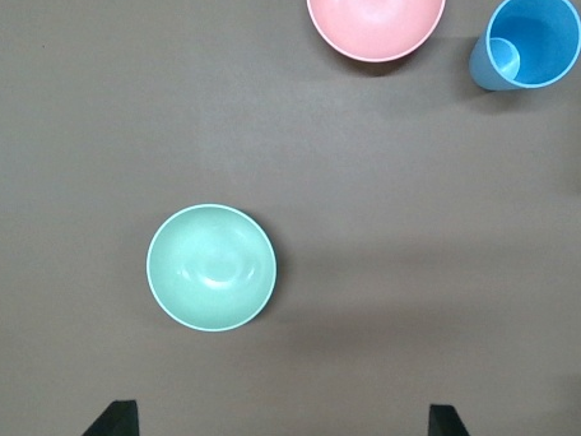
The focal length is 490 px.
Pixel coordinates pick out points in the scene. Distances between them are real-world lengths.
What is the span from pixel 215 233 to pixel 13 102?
271mm

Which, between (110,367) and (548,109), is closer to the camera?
(548,109)

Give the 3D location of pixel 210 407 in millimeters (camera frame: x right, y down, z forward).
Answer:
(-95, 227, 589)

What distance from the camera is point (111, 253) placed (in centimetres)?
58.2

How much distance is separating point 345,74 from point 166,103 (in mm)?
201

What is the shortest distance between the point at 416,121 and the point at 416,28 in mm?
96

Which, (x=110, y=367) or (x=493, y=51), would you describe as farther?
(x=110, y=367)

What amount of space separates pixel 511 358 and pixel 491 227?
15.7 cm

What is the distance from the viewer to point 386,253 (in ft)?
1.818

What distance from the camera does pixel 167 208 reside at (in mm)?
572

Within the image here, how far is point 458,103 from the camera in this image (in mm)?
533

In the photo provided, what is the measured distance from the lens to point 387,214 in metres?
0.551

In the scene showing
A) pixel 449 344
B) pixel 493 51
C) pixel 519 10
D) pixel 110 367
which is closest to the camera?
pixel 519 10

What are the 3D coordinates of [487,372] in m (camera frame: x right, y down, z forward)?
(0.230, 0.181, 0.556)

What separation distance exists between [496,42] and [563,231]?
22.1 cm

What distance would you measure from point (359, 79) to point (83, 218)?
1.151ft

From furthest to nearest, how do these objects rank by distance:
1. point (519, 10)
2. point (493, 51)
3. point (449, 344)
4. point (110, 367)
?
1. point (110, 367)
2. point (449, 344)
3. point (493, 51)
4. point (519, 10)

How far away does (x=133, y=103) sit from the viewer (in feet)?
1.848

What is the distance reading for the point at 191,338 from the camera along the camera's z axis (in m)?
0.584

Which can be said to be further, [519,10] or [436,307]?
[436,307]

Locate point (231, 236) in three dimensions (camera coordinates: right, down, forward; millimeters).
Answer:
(-66, 21, 562)

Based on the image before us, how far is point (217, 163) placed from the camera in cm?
56.3

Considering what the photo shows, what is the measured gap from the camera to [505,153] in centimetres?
53.3
